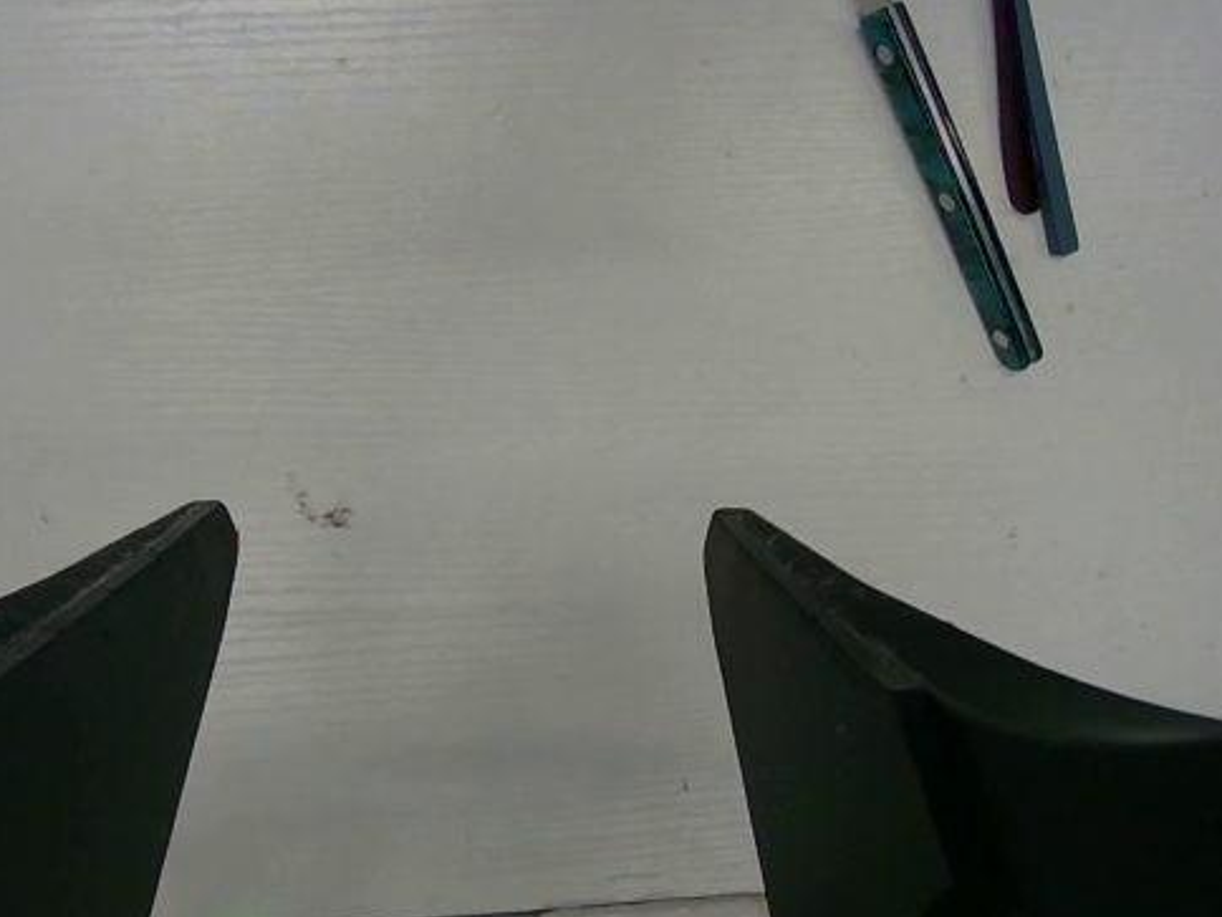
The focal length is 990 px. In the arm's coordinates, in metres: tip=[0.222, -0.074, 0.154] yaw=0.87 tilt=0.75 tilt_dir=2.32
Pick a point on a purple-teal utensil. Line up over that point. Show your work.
Purple-teal utensil: pixel (1011, 46)
Going straight down, the gripper lands at: (431, 403)
Error right in the image: about 0.167 m
Error up in the image: about 0.104 m
Image right, in the arm's axes = (cos(yaw), sin(yaw)) = (cos(0.87), sin(0.87)) = (0.645, 0.764)
Image up, in the arm's axes = (-sin(yaw), cos(yaw)) = (-0.764, 0.645)
Move = error right * image right + error up * image up = 0.167 * (0.645, 0.764) + 0.104 * (-0.764, 0.645) = (0.028, 0.195) m
New position = tip + move = (0.222, -0.074) + (0.028, 0.195) = (0.250, 0.121) m
Distance to move = sqrt(0.028^2 + 0.195^2) = 0.197 m
Lined up already (within 0.02 m)? 0.197 >= 0.02, so no
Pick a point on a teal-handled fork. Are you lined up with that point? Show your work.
Teal-handled fork: pixel (937, 173)
Going straight down, the gripper lands at: (431, 403)
Error right in the image: about 0.148 m
Error up in the image: about 0.068 m
Image right, in the arm's axes = (cos(yaw), sin(yaw)) = (cos(0.87), sin(0.87)) = (0.645, 0.764)
Image up, in the arm's axes = (-sin(yaw), cos(yaw)) = (-0.764, 0.645)
Move = error right * image right + error up * image up = 0.148 * (0.645, 0.764) + 0.068 * (-0.764, 0.645) = (0.044, 0.157) m
New position = tip + move = (0.222, -0.074) + (0.044, 0.157) = (0.266, 0.083) m
Distance to move = sqrt(0.044^2 + 0.157^2) = 0.163 m
Lined up (within 0.02 m)? 0.163 >= 0.02, so no
